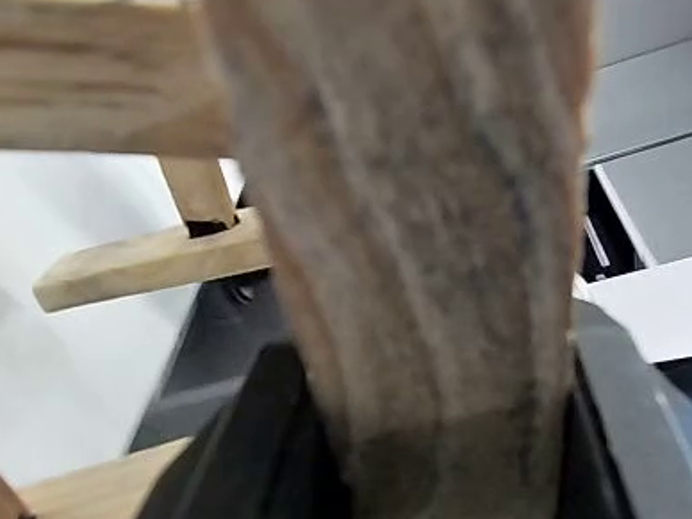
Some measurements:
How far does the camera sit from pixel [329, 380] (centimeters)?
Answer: Estimated at 6.1 cm.
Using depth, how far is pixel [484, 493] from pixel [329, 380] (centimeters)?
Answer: They're about 2.5 cm apart.
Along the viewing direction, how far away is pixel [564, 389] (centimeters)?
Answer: Depth: 6.0 cm.
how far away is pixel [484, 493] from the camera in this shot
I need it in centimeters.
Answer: Its depth is about 6.5 cm.
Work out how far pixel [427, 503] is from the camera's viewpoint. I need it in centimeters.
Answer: Roughly 6.7 cm.
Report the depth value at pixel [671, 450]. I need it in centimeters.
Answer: Close to 5.3 cm.
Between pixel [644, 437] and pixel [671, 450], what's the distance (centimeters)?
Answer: It's about 0.3 cm.
